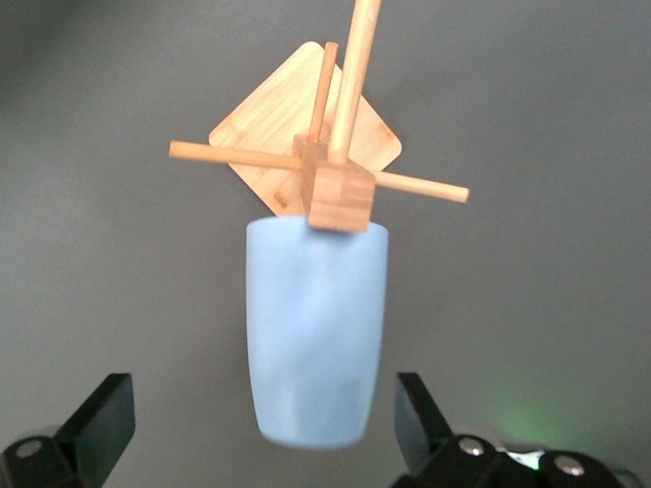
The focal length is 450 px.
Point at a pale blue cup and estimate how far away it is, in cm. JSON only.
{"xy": [316, 284], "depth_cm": 20.7}
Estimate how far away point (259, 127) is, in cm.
49.9
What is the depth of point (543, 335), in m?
0.577
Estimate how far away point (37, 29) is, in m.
0.481
